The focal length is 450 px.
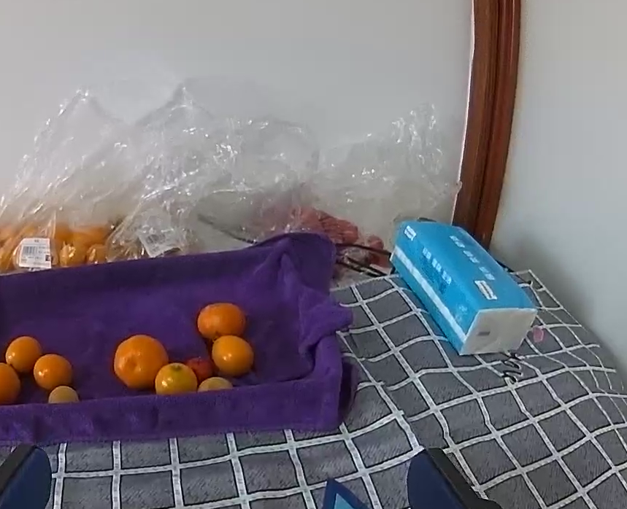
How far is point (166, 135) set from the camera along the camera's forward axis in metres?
0.52

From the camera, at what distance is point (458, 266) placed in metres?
0.42

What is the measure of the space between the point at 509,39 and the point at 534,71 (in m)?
0.06

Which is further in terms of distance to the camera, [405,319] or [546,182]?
[546,182]

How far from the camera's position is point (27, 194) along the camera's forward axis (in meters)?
0.47

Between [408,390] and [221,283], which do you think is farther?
[221,283]

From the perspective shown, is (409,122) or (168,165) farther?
(409,122)

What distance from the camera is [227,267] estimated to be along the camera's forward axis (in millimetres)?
468

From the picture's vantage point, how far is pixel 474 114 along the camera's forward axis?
65.7cm

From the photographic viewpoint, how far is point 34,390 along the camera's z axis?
1.005 feet

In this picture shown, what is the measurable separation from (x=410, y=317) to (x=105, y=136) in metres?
0.40

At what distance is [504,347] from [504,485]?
164 mm

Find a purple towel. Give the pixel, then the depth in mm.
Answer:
(149, 295), 440 mm

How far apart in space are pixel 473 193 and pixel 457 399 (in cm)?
44.6

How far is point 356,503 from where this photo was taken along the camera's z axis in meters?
0.26

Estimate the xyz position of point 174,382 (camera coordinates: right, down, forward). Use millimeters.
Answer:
(-99, 92, 303)

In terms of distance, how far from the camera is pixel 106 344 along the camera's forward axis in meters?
0.37

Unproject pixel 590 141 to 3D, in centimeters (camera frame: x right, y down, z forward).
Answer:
(36.2, -15.7, 48.9)
